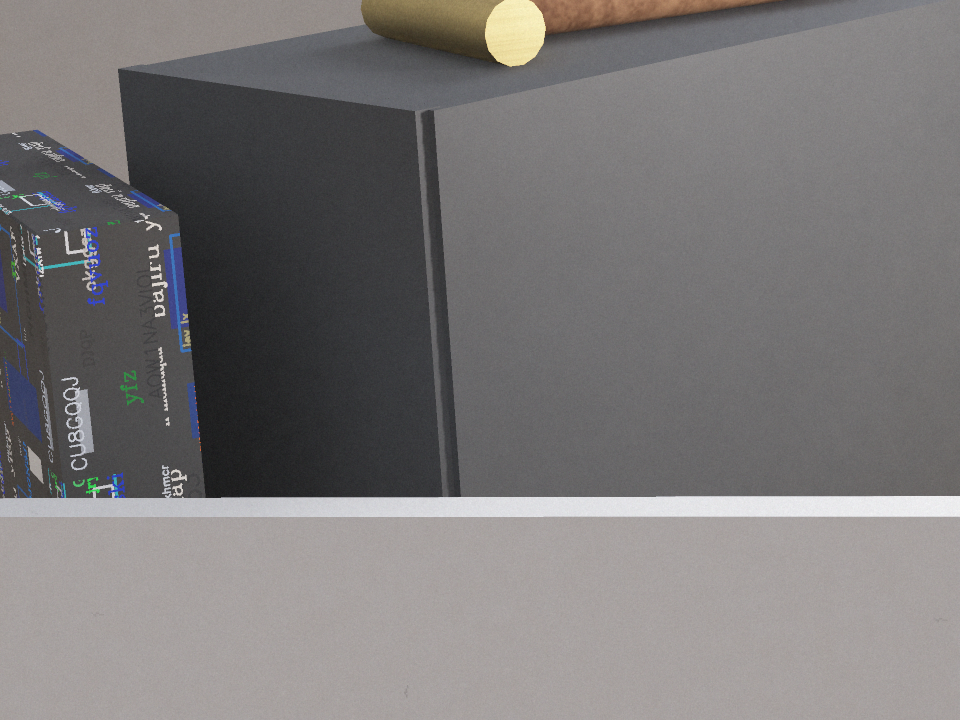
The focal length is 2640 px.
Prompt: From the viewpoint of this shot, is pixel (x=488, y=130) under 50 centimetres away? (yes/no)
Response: No.

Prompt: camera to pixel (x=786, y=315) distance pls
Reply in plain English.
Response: It's roughly 108.4 centimetres from the lens.

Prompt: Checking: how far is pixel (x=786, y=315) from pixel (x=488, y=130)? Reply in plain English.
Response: Close to 18.6 centimetres.

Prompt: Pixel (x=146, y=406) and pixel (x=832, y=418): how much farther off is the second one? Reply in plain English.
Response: My estimate is 15.3 centimetres.

